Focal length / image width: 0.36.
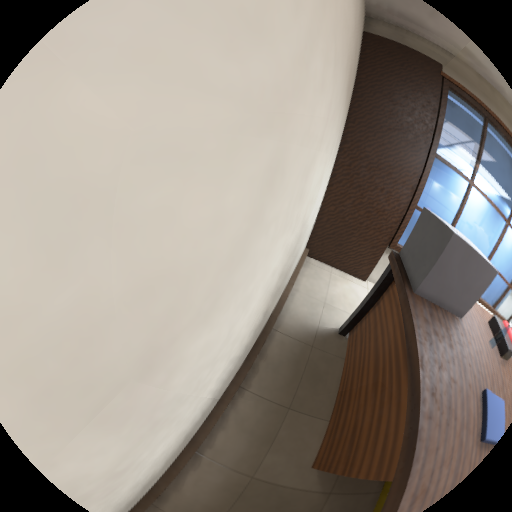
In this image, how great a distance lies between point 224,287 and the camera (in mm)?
186

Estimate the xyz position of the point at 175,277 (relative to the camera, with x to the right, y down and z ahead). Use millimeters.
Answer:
(-48, 13, 102)

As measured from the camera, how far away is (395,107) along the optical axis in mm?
822

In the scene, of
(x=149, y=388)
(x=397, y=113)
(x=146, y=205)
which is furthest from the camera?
(x=397, y=113)

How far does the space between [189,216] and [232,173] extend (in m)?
0.04

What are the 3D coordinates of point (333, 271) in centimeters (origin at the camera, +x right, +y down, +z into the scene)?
(80.2, 16.0, 178.6)

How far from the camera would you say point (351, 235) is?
62.39 inches

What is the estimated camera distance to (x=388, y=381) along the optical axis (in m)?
0.46

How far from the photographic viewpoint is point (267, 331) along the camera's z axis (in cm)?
104.1

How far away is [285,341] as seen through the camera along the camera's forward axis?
1.09m

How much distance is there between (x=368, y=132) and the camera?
1.06m

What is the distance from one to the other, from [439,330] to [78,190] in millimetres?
867

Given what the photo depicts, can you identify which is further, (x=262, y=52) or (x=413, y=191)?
(x=413, y=191)

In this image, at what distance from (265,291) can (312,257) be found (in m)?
1.54

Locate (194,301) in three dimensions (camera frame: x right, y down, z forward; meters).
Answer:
(-0.048, 0.036, 0.136)

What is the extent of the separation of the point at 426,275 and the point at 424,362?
34.8 centimetres

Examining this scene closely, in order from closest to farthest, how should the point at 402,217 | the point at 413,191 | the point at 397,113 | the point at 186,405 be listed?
the point at 186,405 → the point at 397,113 → the point at 413,191 → the point at 402,217

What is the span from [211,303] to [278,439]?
3.228ft

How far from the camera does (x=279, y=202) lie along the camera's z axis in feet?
0.81

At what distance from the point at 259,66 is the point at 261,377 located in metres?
1.14

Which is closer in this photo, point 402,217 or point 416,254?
point 416,254

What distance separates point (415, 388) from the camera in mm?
257

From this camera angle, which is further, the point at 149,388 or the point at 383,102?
the point at 383,102
